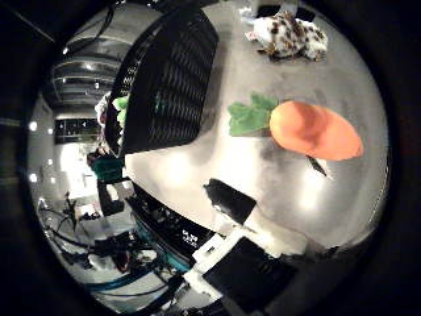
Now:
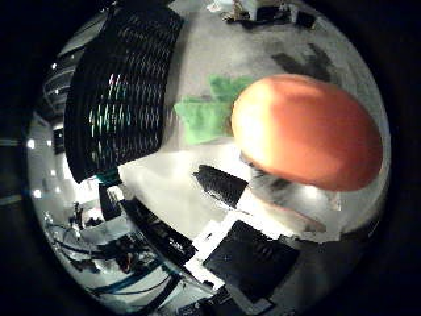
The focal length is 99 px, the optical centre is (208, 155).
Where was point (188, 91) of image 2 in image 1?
[227, 97]
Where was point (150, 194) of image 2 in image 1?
[169, 185]
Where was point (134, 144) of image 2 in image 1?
[178, 130]
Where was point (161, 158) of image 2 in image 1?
[192, 148]
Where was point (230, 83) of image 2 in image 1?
[263, 98]
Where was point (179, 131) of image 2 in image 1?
[217, 126]
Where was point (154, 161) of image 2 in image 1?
[183, 151]
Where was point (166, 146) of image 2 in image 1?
[201, 138]
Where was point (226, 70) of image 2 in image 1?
[258, 88]
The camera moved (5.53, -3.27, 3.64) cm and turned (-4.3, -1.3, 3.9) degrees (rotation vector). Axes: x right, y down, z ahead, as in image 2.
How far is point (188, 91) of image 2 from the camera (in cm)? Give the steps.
Same point in image 1: (227, 97)
Lens distortion: too large to triangulate
Depth ≈ 11.3 cm
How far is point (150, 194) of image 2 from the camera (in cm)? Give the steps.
Same point in image 1: (169, 185)
Lens distortion: too large to triangulate
Depth ≈ 22.9 cm
